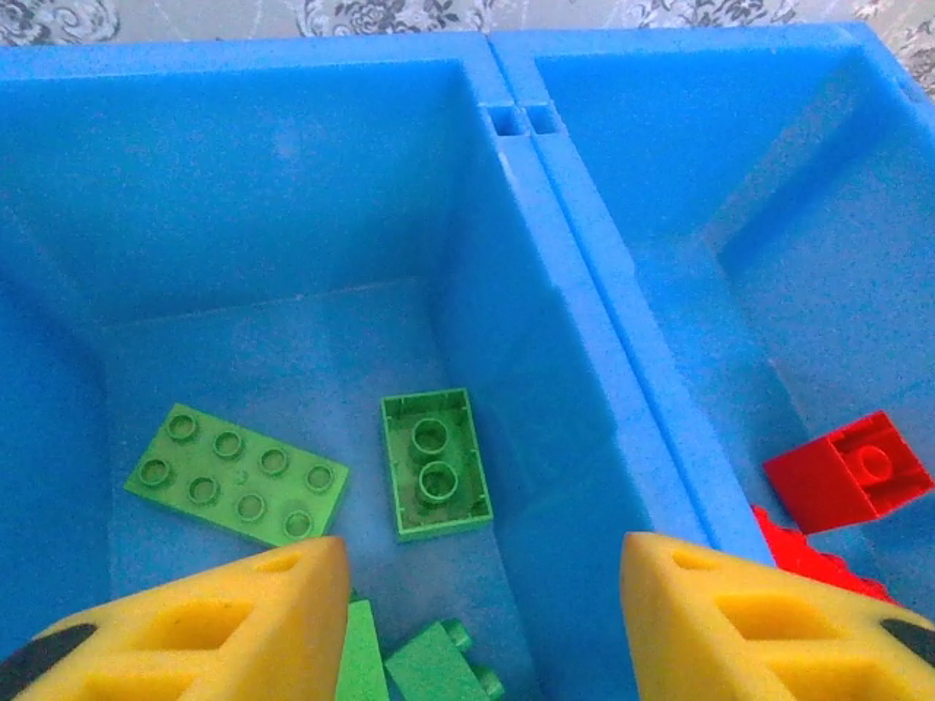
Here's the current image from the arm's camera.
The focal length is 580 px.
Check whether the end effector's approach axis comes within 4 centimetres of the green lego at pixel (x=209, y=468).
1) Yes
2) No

2)

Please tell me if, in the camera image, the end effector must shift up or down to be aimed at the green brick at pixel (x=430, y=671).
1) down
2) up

1)

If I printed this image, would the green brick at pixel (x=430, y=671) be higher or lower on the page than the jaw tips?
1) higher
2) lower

2)

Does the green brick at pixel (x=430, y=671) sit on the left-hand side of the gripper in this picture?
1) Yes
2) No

1)

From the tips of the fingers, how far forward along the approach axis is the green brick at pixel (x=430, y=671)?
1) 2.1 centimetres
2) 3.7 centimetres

2)

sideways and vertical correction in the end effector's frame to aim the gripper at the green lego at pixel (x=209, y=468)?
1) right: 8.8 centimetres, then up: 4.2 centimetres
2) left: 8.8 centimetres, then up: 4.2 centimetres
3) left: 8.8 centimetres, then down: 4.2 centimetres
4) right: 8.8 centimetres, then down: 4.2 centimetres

3)

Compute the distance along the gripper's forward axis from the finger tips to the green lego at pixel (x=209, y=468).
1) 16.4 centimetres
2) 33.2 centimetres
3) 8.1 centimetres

3)

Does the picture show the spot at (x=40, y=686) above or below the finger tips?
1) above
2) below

2)

